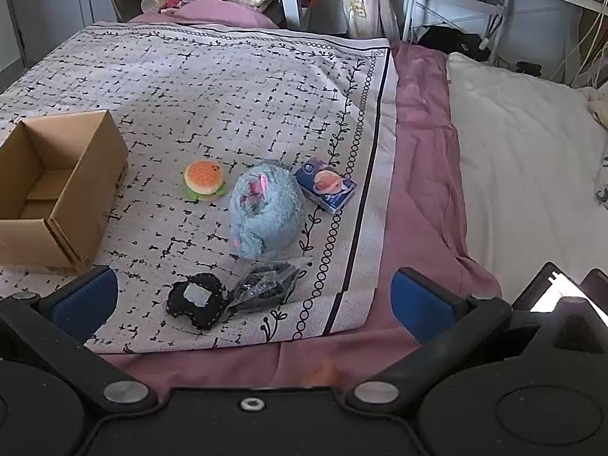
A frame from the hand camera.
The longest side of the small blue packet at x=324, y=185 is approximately 7.5 centimetres.
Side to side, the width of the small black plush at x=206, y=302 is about 5.7 centimetres.
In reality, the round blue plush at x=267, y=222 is 7.7 centimetres wide.
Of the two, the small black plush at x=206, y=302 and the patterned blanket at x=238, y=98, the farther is the patterned blanket.
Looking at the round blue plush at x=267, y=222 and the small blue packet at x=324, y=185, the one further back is the small blue packet.
